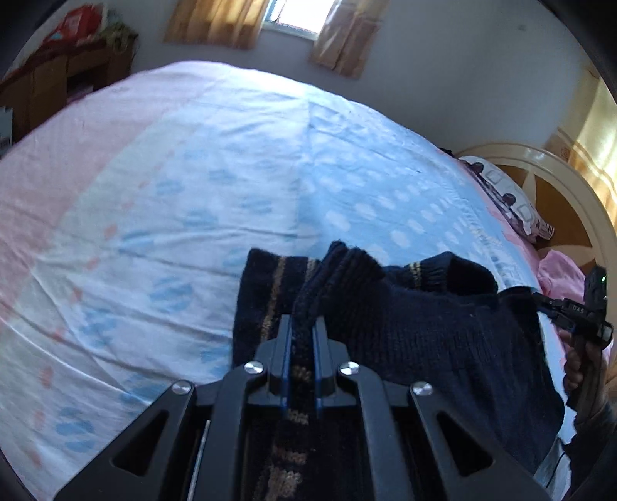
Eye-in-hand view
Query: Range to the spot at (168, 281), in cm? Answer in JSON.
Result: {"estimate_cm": 14.2}
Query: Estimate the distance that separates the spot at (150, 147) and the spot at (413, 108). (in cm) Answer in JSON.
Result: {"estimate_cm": 213.9}
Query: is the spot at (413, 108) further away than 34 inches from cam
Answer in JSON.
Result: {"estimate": true}
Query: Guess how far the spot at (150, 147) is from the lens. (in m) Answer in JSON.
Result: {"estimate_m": 0.217}
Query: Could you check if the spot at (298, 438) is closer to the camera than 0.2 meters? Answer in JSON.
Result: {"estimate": true}
